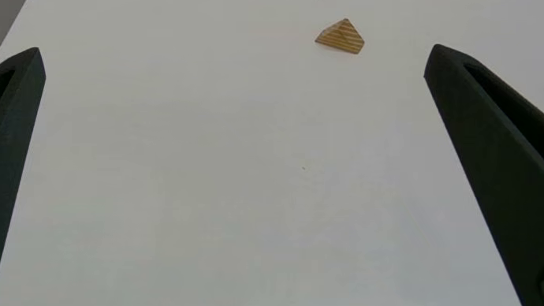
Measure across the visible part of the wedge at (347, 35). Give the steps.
Physical span ≈ 4.3 cm
Edges: (324, 29), (364, 40)
Span in pixels = √((364 − 324)² + (40 − 29)²) = 41 px
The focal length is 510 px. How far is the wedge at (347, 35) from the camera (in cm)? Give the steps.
Depth = focal length × physical span / span in pixels = 510 × 4.3 / 41 = 53.5 cm
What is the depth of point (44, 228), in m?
0.38
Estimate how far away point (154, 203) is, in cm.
39.3
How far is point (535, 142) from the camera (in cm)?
9.1
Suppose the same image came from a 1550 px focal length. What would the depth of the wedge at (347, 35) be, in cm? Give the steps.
Depth = focal length × physical span / span in pixels = 1550 × 4.3 / 41 = 162.6 cm
